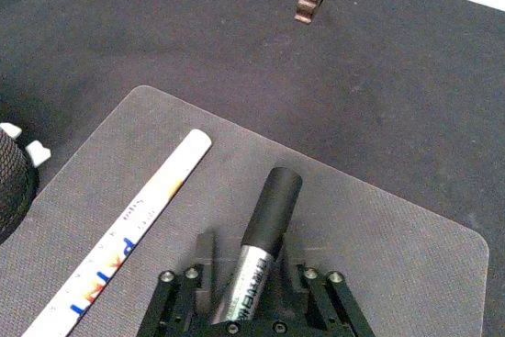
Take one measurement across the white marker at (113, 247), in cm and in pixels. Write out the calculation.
Actual span ~ 1.5 cm
Edge pixels: (101, 238), (125, 257)
Span in the image = sqrt((125 - 101)**2 + (257 - 238)**2) = 31 px
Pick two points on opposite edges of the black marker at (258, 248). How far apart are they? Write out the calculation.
Actual span ~ 1.8 cm
Edge pixels: (242, 242), (276, 255)
Span in the image = sqrt((276 - 242)**2 + (255 - 242)**2) = 36 px
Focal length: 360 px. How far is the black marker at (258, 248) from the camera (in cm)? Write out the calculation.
Depth = focal length * actual span / span in the image = 360 * 1.8 / 36 = 18.0 cm
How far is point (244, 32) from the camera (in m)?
0.277
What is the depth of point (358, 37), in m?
0.277
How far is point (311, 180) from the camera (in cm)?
20.9
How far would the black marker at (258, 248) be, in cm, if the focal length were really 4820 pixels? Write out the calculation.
Depth = focal length * actual span / span in the image = 4820 * 1.8 / 36 = 241.0 cm
